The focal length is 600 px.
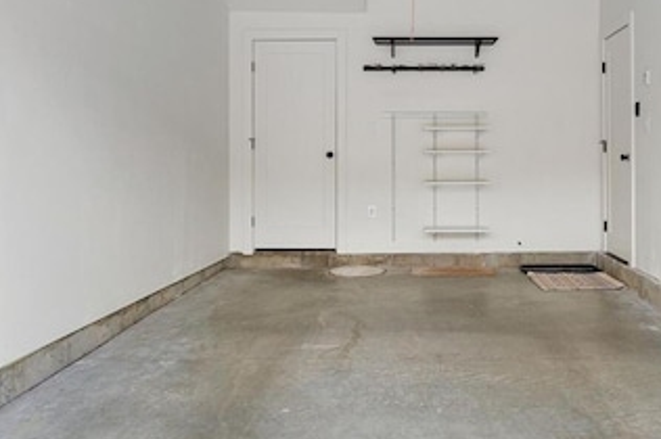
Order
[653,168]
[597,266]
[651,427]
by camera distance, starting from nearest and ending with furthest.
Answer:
[651,427], [653,168], [597,266]

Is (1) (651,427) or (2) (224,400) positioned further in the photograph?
(2) (224,400)

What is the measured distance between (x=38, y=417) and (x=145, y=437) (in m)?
0.52

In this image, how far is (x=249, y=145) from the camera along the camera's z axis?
618 centimetres

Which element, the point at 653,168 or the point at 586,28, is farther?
the point at 586,28

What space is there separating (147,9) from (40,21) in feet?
4.16

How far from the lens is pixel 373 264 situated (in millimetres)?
6053

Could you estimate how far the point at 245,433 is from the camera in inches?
95.0

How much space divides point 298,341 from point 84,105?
1.73 m

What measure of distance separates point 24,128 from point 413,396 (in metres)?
2.09

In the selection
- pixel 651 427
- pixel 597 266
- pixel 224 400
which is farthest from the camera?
pixel 597 266

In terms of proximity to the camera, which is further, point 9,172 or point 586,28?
point 586,28

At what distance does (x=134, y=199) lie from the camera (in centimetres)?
402

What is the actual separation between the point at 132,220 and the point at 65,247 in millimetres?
771

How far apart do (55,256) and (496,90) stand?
4232 millimetres

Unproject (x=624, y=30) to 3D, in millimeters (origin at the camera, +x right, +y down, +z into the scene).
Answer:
(2519, -1619, 4692)

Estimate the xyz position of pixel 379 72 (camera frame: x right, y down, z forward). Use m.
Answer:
(0.52, -1.49, 5.90)

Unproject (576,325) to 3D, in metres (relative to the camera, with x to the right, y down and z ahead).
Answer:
(1.56, 0.66, 3.67)

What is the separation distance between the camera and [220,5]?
5744 millimetres

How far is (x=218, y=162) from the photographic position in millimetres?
5821

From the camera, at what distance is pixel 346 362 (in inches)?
124

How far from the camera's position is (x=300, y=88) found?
6.04 metres

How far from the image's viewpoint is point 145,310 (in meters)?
4.20
